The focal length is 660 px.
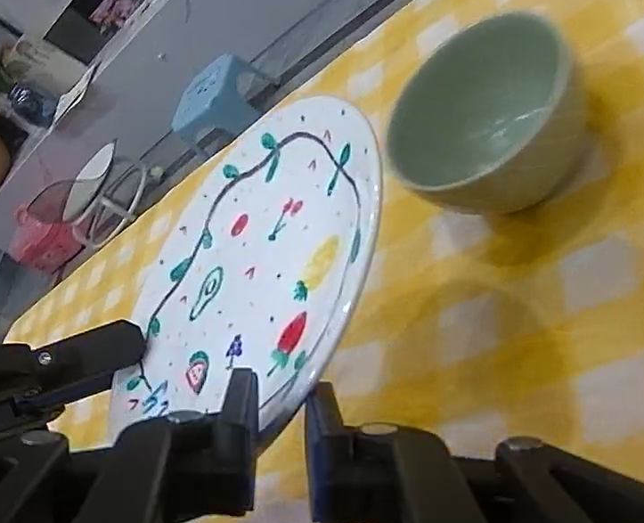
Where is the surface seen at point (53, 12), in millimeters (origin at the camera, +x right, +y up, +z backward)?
(-871, 810, -1958)

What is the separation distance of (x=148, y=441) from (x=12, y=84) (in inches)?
91.24

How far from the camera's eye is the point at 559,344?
0.775 ft

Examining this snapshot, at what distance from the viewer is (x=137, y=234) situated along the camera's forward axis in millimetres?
613

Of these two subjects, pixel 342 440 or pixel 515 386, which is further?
pixel 515 386

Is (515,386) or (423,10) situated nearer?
(515,386)

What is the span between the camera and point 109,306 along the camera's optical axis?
57.9 cm

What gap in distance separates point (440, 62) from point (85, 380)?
0.20 meters

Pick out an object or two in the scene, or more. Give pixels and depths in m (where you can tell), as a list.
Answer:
- green bowl [491, 112]: 0.291 m
- white plate [268, 250]

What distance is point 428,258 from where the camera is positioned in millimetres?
311

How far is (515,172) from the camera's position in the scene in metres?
0.23

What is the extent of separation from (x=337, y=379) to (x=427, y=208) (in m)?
0.09

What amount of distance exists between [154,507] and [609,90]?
0.885 feet

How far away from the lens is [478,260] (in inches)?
11.26

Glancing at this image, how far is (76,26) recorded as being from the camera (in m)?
2.01

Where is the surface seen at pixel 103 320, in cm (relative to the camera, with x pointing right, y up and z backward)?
(-19.3, -5.3, -57.2)

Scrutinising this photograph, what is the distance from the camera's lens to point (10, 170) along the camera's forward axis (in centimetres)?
235.2
